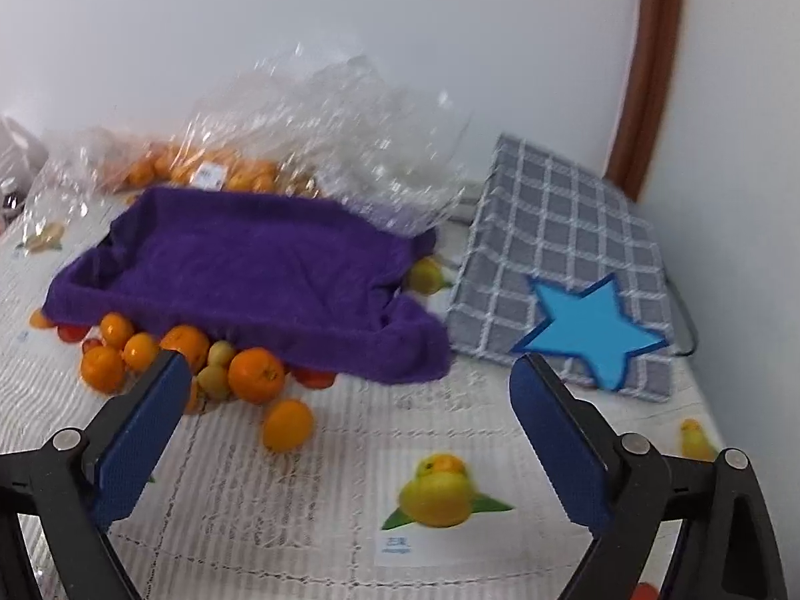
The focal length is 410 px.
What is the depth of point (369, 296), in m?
0.389
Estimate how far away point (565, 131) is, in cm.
58.7
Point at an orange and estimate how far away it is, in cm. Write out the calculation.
Position in the image: (256, 374)
Edge pixels: (231, 360), (279, 393)
Apparent span = sqrt((279 - 231)^2 + (393 - 360)^2) = 58 px
Real span ≈ 4.3 cm
Distance = focal length * real span / apparent span = 410 * 4.3 / 58 = 30.4 cm
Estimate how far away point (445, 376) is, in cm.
32.2
